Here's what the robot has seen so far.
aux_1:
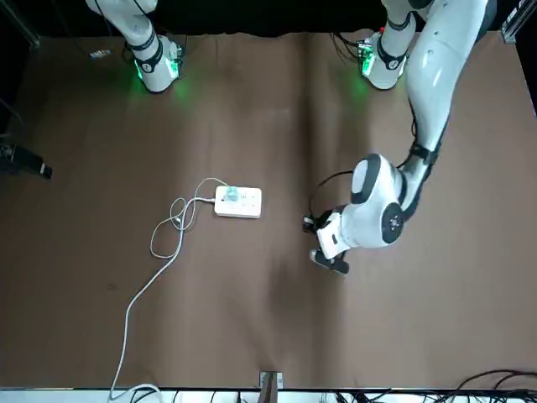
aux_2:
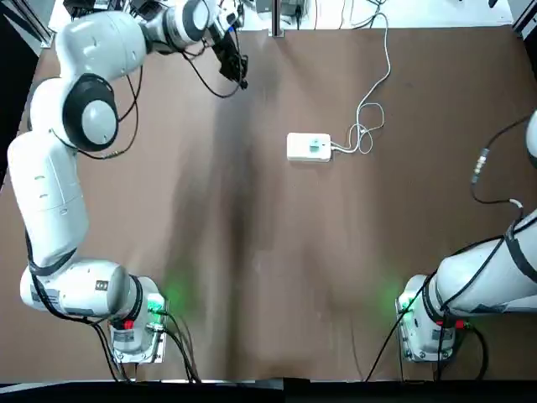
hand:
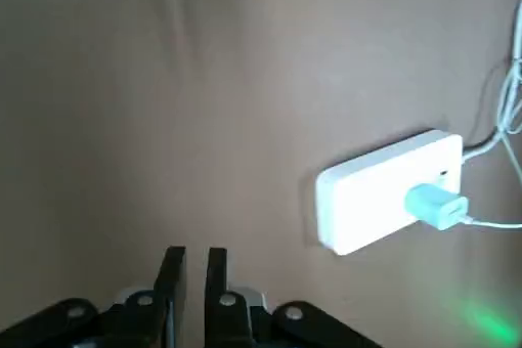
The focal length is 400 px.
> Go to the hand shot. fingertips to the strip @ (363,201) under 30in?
yes
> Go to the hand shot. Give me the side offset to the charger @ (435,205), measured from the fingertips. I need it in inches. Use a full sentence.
The TCP must translate sideways to align with the charger @ (435,205), by 8.6in to the right.
